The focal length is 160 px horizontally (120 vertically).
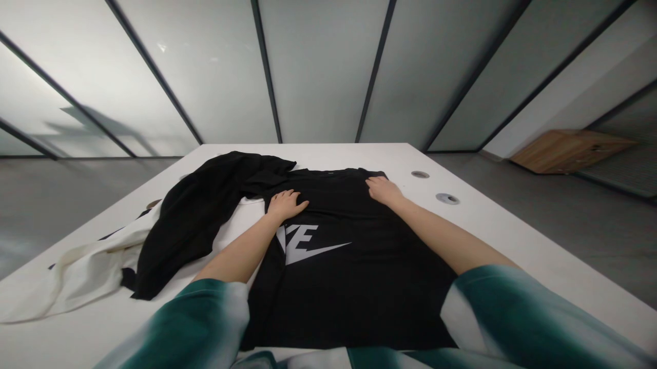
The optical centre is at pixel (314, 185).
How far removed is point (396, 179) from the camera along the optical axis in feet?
2.040

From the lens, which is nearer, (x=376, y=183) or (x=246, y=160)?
(x=376, y=183)

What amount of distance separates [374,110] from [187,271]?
2.259 metres

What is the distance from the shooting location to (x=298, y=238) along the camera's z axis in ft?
1.309

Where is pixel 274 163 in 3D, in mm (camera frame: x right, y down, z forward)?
(-174, -125, 691)

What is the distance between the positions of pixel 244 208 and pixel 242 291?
279mm

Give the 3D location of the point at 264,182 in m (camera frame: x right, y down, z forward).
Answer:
(-0.175, -0.015, 0.561)

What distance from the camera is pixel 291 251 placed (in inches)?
14.53

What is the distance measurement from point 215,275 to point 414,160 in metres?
0.880

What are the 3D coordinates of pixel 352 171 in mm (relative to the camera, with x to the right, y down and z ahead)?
(155, -73, 653)

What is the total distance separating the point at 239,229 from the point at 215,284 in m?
0.189

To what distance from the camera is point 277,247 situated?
36.4 centimetres

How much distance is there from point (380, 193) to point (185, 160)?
2.811 feet

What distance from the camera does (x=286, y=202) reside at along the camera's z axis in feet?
1.487

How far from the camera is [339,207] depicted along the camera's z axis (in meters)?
0.478

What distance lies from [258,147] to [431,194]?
2.750 feet

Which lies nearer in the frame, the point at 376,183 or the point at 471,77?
the point at 376,183

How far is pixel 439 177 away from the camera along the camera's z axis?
2.131 feet

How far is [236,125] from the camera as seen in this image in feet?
6.165

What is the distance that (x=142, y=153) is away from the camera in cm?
242.3

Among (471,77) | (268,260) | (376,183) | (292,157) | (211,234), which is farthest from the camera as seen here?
(471,77)

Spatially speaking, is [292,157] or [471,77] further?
[471,77]

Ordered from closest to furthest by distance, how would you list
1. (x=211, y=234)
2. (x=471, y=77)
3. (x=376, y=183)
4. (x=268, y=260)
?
(x=268, y=260)
(x=211, y=234)
(x=376, y=183)
(x=471, y=77)
